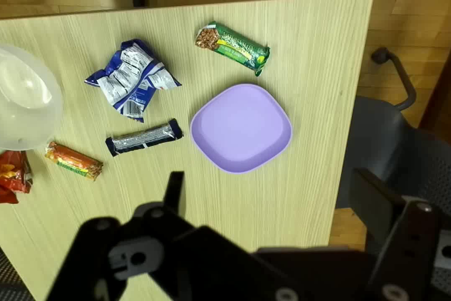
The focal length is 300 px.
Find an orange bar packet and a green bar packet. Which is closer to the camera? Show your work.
Orange bar packet: pixel (74, 160), depth ≈ 66.8 cm
Green bar packet: pixel (234, 47), depth ≈ 52.6 cm
Compare the depths: 52.6 < 66.8
Answer: green bar packet
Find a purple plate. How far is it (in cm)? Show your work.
Location: (242, 126)
Edges: (206, 156), (277, 102)
Size in the image = √((277 − 206)² + (156 − 102)²) = 89 px
Actual size ≈ 18.4 cm
Distance = focal length × actual size ÷ size in the image = 300 × 18.4 ÷ 89 = 62.0 cm
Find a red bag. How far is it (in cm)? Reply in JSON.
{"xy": [6, 175], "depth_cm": 65.2}
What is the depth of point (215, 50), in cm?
53.7
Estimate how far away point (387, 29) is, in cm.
121.4
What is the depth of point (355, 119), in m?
0.94
